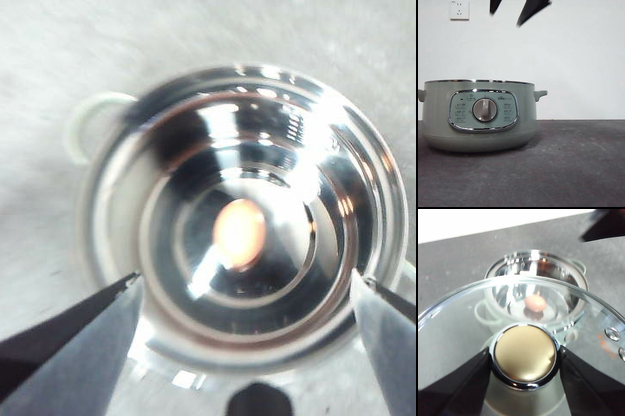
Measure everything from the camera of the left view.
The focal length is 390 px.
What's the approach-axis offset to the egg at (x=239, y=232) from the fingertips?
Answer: ~21 centimeters
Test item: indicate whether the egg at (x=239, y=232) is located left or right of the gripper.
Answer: left
